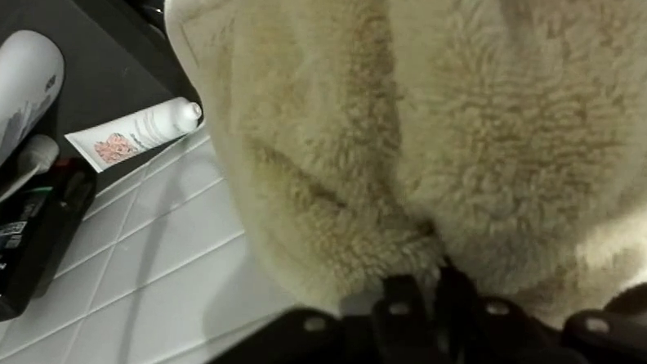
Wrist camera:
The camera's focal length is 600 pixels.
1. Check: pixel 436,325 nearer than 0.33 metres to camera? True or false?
true
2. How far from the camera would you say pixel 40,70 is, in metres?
0.465 metres
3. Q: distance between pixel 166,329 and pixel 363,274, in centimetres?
22.1 centimetres
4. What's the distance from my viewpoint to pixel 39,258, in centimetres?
47.8 centimetres
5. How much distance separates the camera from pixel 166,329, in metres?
0.335 metres
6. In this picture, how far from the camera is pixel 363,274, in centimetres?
14.8 centimetres
